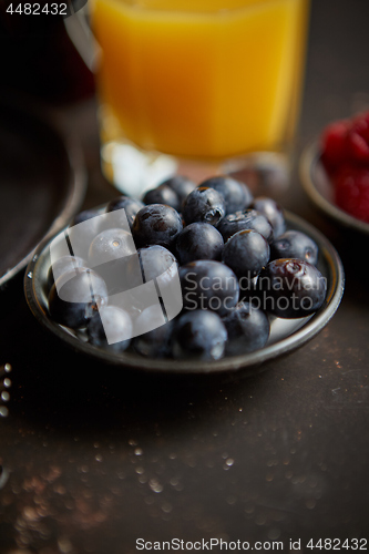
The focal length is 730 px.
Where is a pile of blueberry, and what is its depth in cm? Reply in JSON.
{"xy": [194, 257], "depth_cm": 18.2}
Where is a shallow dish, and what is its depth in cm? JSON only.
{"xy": [275, 342], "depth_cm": 17.1}
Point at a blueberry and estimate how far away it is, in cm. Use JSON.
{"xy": [290, 288], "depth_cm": 18.1}
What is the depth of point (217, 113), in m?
0.27
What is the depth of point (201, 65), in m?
0.25
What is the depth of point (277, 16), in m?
0.25
